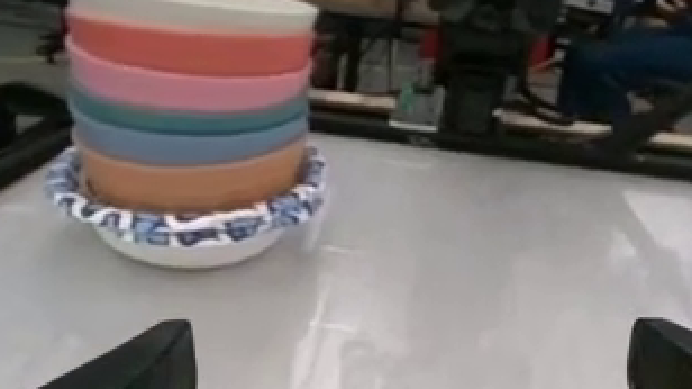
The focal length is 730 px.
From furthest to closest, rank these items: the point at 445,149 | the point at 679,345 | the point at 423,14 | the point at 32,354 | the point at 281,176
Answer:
the point at 445,149 > the point at 423,14 > the point at 281,176 > the point at 32,354 > the point at 679,345

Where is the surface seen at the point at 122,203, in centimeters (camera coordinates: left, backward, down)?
(13.5, -43.8, 0.6)

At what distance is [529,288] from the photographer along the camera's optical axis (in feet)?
1.674

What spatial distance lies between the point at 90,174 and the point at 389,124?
0.390 m

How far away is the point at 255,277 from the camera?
491mm

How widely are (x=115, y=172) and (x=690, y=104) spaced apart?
0.566m

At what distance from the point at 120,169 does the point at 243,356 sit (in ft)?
0.429

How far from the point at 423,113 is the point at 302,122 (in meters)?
0.333

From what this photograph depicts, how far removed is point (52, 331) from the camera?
1.347ft

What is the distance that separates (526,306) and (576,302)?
3.9cm

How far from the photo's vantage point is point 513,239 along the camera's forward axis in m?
0.586

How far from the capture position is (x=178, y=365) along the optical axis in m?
0.097

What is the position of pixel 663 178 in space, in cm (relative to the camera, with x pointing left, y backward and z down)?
(-32.9, -75.3, -1.6)

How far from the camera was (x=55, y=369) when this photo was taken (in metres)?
0.377

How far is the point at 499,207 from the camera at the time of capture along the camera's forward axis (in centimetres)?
64.5

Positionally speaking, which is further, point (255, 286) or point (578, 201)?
point (578, 201)

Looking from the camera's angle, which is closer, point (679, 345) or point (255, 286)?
point (679, 345)

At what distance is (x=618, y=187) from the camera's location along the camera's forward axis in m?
0.721

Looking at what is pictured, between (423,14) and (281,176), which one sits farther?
(423,14)

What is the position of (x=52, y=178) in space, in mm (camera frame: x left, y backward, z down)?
(191, -474, -10)

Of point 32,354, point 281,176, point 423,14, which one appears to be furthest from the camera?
point 423,14

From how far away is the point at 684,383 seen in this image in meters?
0.090

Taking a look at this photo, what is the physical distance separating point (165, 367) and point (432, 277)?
43.2 cm
